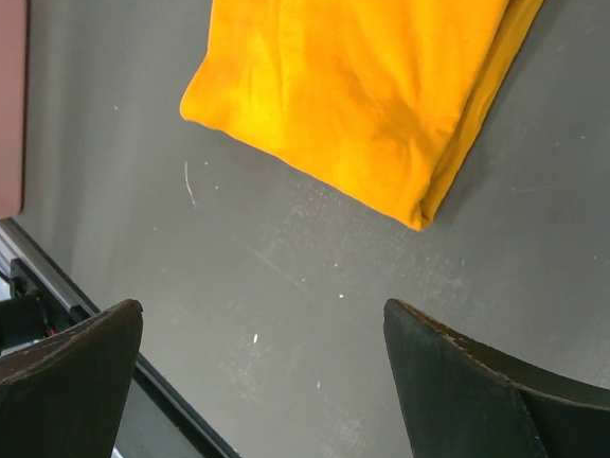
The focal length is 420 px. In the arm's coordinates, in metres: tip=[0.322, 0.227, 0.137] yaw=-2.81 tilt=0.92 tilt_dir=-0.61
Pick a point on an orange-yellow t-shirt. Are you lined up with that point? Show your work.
Orange-yellow t-shirt: at (368, 90)
Where the gripper would land, going straight down: (392, 259)
Gap right in the picture ≈ -0.003 m
Gap up in the picture ≈ 0.090 m
Picture right, in the arm's axes = (cos(yaw), sin(yaw)) = (cos(-2.81), sin(-2.81)) = (-0.946, -0.326)
Picture up, in the arm's axes = (-sin(yaw), cos(yaw)) = (0.326, -0.946)
Move = gap right × picture right + gap up × picture up = -0.003 × (-0.946, -0.326) + 0.090 × (0.326, -0.946) = (0.032, -0.084) m
Target = tip + move = (0.322, 0.227) + (0.032, -0.084) = (0.354, 0.143) m
Length of the move = √(0.032² + (-0.084)²) = 0.090 m
Lined up (within 0.02 m)? 0.090 ≥ 0.02, so no
